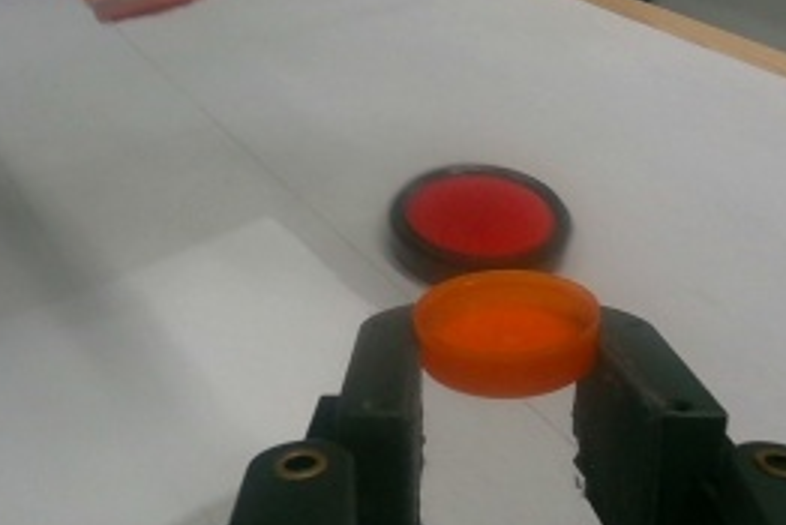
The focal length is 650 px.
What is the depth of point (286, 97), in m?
0.34
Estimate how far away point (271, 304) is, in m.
0.22
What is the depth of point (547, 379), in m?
0.09
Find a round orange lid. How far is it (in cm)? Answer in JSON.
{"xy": [502, 322], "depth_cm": 10.6}
